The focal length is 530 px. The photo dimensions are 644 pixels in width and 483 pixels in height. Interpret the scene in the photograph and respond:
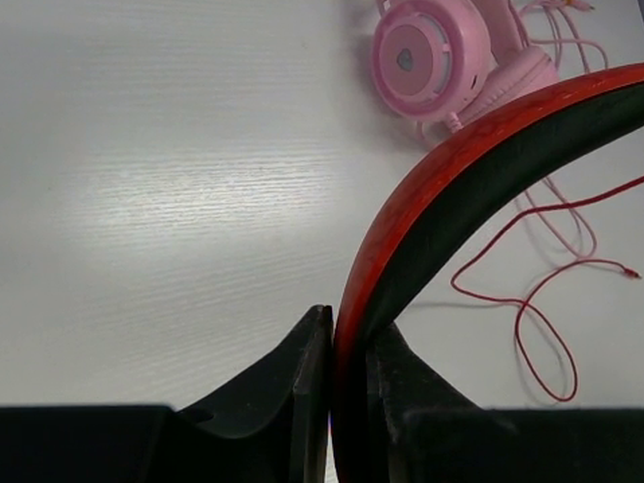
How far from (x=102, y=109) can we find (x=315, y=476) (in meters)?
0.331

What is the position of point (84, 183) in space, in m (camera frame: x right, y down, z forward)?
(-0.149, -0.036, 0.345)

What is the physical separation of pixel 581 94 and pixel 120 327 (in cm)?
30.6

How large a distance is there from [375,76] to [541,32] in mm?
271

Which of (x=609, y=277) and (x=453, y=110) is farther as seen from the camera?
(x=609, y=277)

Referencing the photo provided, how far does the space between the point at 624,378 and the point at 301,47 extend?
481mm

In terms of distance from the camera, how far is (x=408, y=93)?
16.85 inches

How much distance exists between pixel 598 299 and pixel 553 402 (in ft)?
0.456

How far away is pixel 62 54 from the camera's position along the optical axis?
0.355m

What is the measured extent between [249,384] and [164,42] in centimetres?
35.6

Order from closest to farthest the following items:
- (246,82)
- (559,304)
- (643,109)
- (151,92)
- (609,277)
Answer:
1. (643,109)
2. (151,92)
3. (246,82)
4. (559,304)
5. (609,277)

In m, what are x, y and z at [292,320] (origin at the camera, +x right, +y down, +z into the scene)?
(-0.021, 0.058, 0.389)

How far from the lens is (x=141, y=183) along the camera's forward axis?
361 millimetres

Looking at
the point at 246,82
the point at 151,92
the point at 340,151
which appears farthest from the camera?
the point at 340,151

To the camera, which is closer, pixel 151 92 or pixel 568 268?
pixel 151 92

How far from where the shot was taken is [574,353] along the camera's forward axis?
0.519 metres

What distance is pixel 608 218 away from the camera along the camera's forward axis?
1.935 ft

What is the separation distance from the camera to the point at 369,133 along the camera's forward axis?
45.5cm

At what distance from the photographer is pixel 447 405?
0.075 m

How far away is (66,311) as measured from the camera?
12.82 inches

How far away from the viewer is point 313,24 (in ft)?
1.482

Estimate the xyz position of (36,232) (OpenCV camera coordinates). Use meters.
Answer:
(-0.169, -0.005, 0.328)

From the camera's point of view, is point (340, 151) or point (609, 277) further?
point (609, 277)
